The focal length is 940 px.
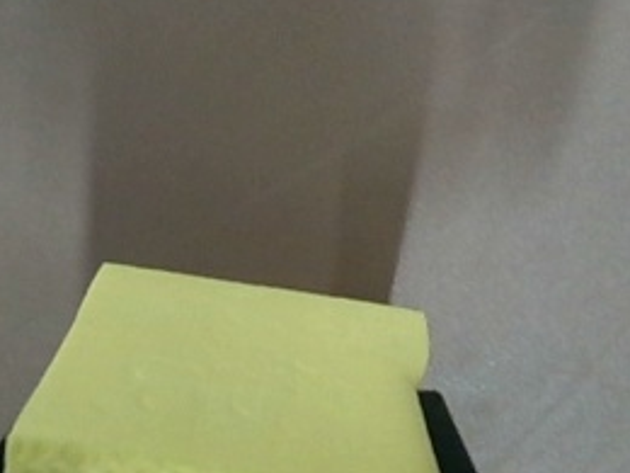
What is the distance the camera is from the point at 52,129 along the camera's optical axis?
20.1cm

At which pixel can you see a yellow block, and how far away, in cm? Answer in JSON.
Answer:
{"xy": [243, 372], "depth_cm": 14.0}

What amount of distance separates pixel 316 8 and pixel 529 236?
65 millimetres

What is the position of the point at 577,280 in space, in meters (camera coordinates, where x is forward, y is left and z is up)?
(0.201, -0.055, -0.009)

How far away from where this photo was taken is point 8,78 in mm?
198

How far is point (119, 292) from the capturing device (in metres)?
0.16

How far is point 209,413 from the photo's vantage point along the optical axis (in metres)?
0.13

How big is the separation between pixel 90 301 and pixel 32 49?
0.226 feet

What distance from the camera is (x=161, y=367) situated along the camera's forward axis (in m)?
0.14

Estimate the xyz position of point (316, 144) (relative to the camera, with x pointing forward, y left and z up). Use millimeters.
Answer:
(196, 0, 20)

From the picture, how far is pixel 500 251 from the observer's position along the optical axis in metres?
0.20

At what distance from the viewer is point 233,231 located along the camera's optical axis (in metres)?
0.20

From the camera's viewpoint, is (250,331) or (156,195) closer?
(250,331)

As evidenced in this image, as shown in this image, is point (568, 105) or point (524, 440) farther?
point (524, 440)

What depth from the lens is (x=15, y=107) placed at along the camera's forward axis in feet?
0.66

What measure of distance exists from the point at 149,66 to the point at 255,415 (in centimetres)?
9.1

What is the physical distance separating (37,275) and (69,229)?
1.4 centimetres
